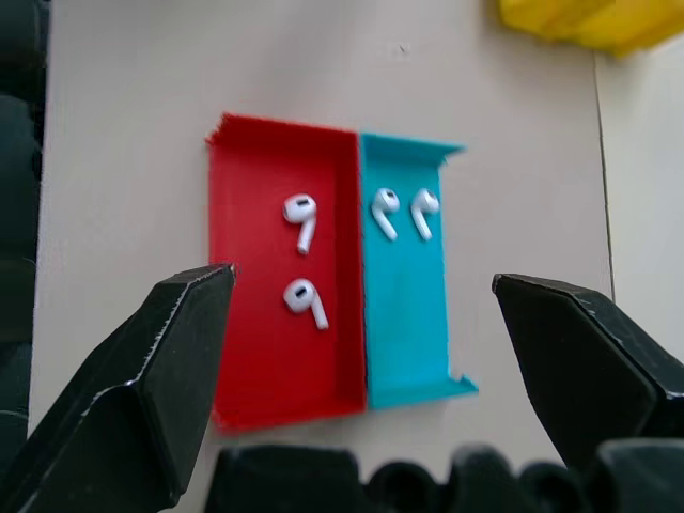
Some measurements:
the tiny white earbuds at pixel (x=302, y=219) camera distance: 229 millimetres.
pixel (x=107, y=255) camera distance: 201 millimetres.
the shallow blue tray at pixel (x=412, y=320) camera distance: 256 millimetres.
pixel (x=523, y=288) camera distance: 90 millimetres.
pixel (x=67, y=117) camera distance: 202 millimetres.
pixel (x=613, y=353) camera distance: 65 millimetres.
